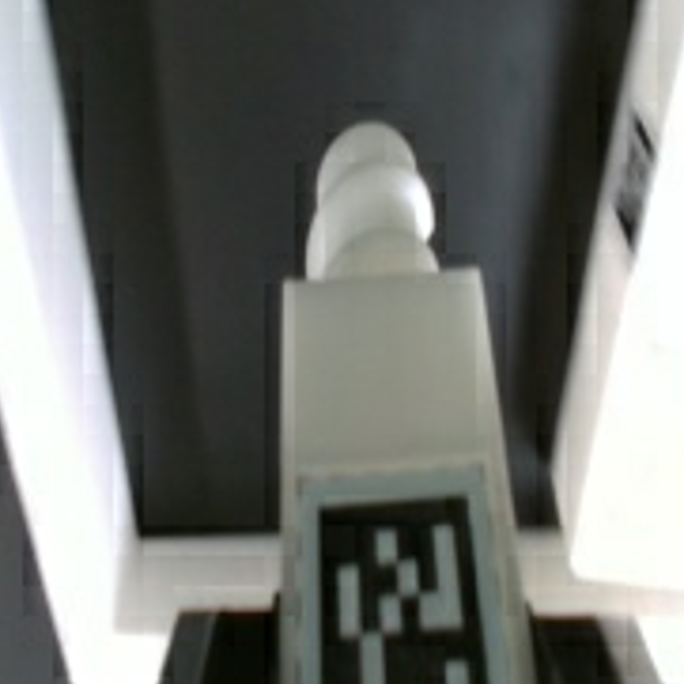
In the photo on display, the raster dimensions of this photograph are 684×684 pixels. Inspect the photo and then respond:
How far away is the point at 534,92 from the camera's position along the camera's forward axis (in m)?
0.186

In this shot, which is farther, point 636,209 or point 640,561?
point 640,561

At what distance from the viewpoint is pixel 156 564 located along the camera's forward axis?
0.827 ft

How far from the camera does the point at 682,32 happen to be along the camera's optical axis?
16.2 centimetres

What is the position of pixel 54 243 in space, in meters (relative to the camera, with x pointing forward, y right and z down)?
(0.198, -0.093, -0.018)

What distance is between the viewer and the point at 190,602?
0.797 ft

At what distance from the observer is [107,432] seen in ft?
0.765

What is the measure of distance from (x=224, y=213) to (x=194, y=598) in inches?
3.64

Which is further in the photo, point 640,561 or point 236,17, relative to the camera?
point 640,561

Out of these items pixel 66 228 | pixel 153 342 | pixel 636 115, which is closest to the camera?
pixel 636 115

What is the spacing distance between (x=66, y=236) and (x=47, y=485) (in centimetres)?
5.0

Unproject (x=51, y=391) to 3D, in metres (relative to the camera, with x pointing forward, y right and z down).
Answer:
(0.200, -0.096, 0.009)

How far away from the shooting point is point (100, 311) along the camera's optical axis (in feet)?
0.735

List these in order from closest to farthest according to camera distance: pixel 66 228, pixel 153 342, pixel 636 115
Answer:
pixel 636 115 → pixel 66 228 → pixel 153 342

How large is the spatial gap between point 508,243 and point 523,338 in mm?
24

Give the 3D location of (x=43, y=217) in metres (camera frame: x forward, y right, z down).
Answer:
(0.192, -0.094, -0.022)

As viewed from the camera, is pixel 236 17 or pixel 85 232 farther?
pixel 85 232

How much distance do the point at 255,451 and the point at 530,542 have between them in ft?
0.376

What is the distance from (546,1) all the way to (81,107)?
14.8 centimetres

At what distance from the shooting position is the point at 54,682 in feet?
0.972

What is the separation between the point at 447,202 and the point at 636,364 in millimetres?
69

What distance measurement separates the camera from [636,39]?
17.8 cm

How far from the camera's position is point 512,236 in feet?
0.665
